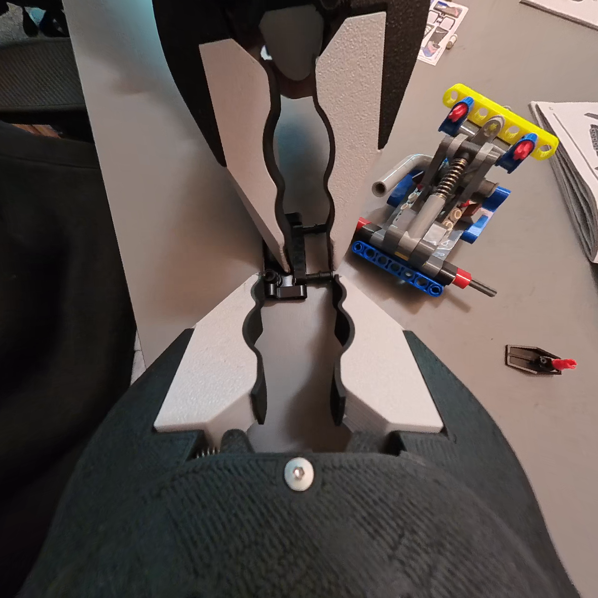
Prompt: Less than 7.7 cm between the lens and the surface at (26, 170)?
Response: No.

Prompt: What is the depth value of the surface at (351, 139)? Report lengths in cm.
Response: The camera is 11 cm from the surface at (351, 139).

Prompt: Identify whichever of the surface at (513, 508) and the surface at (13, 246) lies farther from the camera.
Response: The surface at (13, 246) is the more distant one.

Prompt: whats closer to the camera the surface at (109, 17) or the surface at (312, 217)
Response: I'd say the surface at (312, 217).

Prompt: From the camera, how far is the surface at (543, 506)? Report lengths in cm.
Response: Estimated at 13 cm.

Prompt: how far away is the surface at (351, 139) from the surface at (513, 508)
Report lengths in cm.
Response: About 12 cm.

